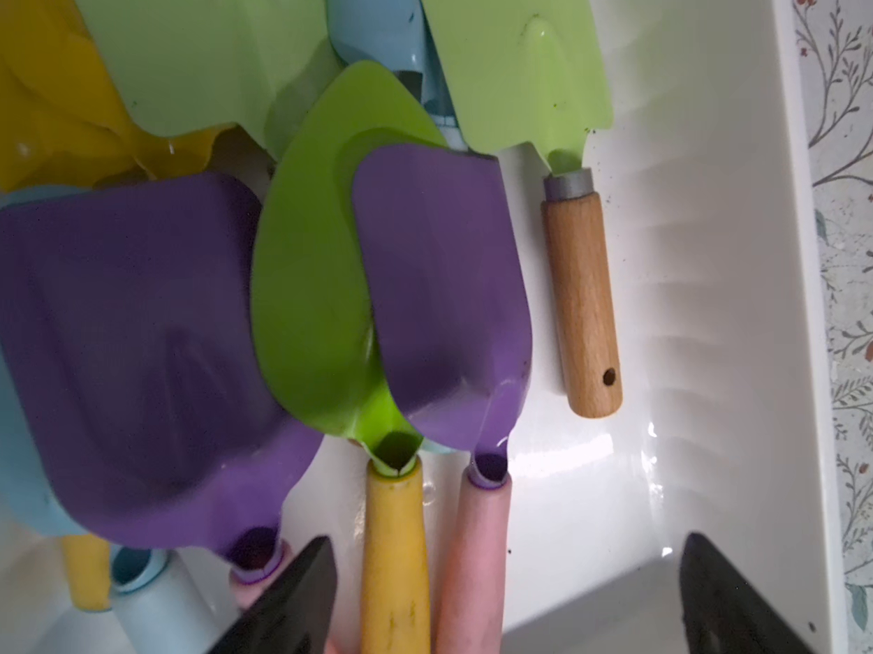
Q1. Sorting the yellow handle located at [393, 565] and the wood-handled shovel located at [517, 42] by pixel row counted from the top, largest first, which ends up first in the list: the wood-handled shovel located at [517, 42] or the yellow handle located at [393, 565]?
A1. the yellow handle

Q2. If you trim the photo inward from its right edge, which gets cut off first, the wood-handled shovel located at [517, 42] or the green shovel located at [313, 251]?
A2. the wood-handled shovel

Q3. If this photo were cropped to just its right half, would most of the storage box located at [707, 238] survive the crop?
A3. yes

Q4. Sorting the green shovel located at [313, 251] and the pink handle located at [478, 565] by pixel row counted from the top, largest first, which ends up first in the list: the green shovel located at [313, 251] or the pink handle located at [478, 565]?
A4. the pink handle

Q5. Holding the gripper still, which way must the green shovel located at [313, 251] be shifted, right or left as the camera sees it, to end up at the gripper?
A5. right

